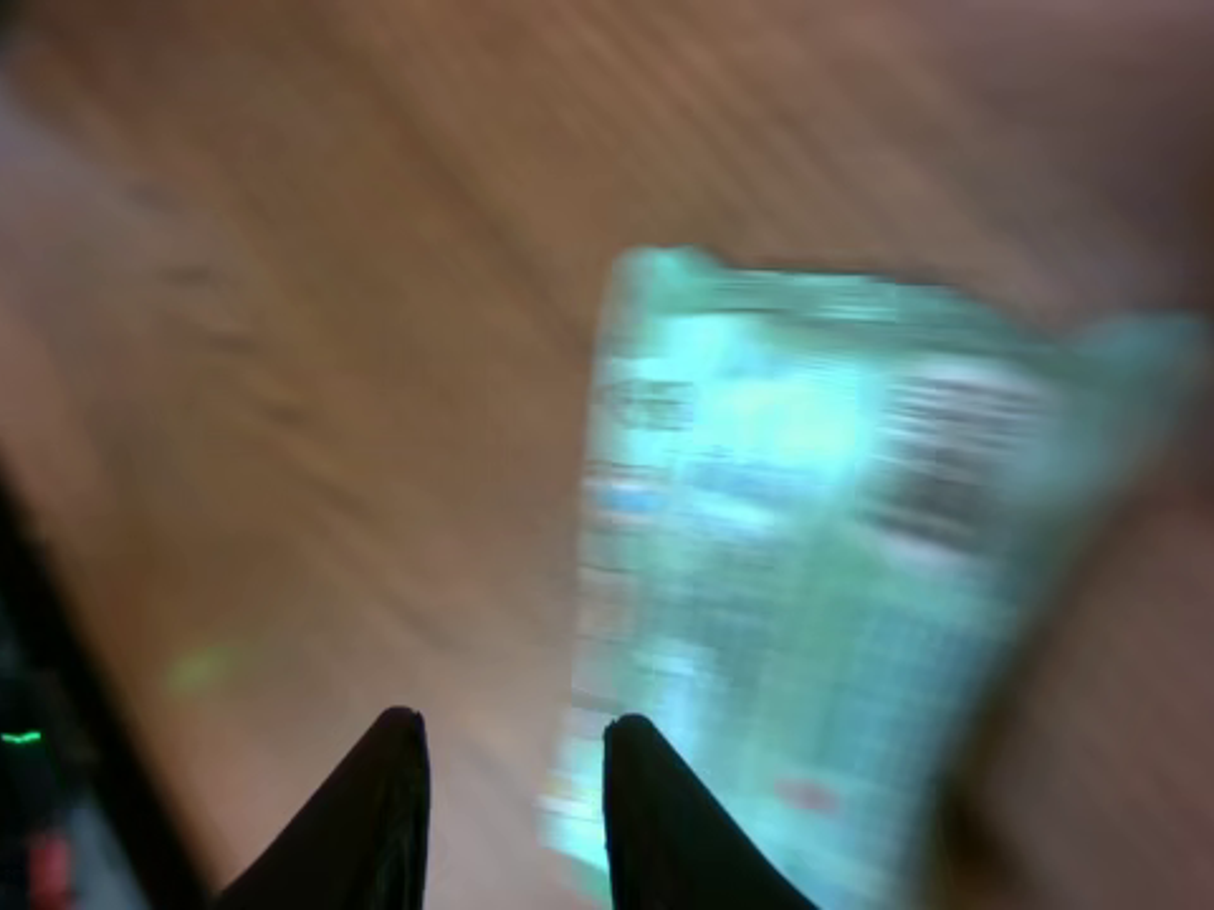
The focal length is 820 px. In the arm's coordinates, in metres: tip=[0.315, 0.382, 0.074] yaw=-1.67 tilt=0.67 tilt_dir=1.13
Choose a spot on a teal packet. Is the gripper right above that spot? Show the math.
Teal packet: at (866, 453)
Where the gripper would land: (780, 559)
Gap right in the image ≈ 0.014 m
Gap up in the image ≈ 0.022 m
Image right, in the arm's axes = (cos(yaw), sin(yaw)) = (cos(-1.67), sin(-1.67)) = (-0.099, -0.995)
Image up, in the arm's axes = (-sin(yaw), cos(yaw)) = (0.995, -0.099)
Move = gap right · image right + gap up · image up = 0.014 · (-0.099, -0.995) + 0.022 · (0.995, -0.099) = (0.021, -0.016) m
Target = tip + move = (0.315, 0.382) + (0.021, -0.016) = (0.336, 0.366) m
Length of the move = √(0.021² + (-0.016)²) = 0.026 m
Lined up (within 0.02 m)? 0.026 ≥ 0.02, so no
